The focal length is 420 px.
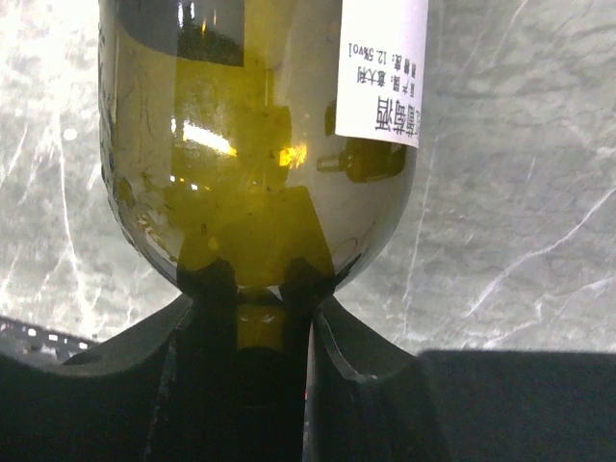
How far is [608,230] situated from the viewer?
0.698 feet

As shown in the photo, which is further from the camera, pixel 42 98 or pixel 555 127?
pixel 42 98

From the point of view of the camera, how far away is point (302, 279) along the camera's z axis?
0.324ft

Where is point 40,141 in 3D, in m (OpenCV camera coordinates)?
(-0.157, -0.053, 0.232)

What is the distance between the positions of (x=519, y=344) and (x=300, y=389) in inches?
6.65

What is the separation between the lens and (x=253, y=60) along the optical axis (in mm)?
82

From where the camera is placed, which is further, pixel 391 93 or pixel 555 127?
pixel 555 127

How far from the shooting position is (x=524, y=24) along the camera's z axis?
0.192 metres

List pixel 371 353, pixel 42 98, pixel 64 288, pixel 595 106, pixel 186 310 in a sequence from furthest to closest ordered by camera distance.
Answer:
pixel 64 288 → pixel 42 98 → pixel 595 106 → pixel 186 310 → pixel 371 353

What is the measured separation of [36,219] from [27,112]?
0.065m

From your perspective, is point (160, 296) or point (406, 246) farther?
point (160, 296)

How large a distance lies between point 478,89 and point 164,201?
168mm

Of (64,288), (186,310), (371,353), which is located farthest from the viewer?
(64,288)

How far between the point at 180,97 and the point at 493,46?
0.545 ft

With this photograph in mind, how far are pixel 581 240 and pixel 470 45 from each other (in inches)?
4.33

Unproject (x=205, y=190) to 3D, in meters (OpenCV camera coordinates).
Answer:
(-0.022, -0.009, 0.089)

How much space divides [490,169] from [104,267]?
226mm

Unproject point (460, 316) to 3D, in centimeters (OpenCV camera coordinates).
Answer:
(8.2, 4.6, 23.4)

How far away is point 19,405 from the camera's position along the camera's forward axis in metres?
0.039

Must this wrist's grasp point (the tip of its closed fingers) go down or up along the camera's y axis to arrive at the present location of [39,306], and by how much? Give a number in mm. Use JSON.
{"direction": "down", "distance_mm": 33}

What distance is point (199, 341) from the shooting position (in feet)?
0.339

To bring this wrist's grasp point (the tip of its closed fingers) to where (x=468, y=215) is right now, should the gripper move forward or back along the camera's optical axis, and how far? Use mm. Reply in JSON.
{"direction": "forward", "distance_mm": 69}

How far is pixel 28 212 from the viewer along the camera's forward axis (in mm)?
246

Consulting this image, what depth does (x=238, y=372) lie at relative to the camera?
107mm

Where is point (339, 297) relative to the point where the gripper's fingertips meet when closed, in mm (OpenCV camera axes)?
(34, 20, 90)

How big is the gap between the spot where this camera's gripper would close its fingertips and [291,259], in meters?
0.056

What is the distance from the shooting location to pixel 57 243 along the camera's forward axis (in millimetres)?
250
